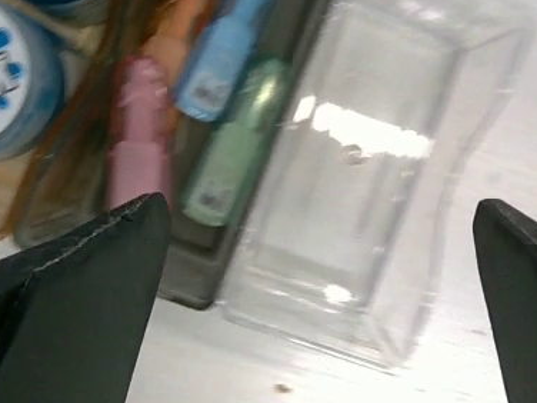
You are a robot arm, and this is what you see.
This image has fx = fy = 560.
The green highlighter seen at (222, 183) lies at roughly 26.3 cm from the camera.
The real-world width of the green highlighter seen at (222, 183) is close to 2.4 cm.
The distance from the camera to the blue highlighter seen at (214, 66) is 25.6 cm.
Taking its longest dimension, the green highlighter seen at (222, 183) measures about 8.5 cm.
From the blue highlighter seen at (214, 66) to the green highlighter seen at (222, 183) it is 5.4 cm.
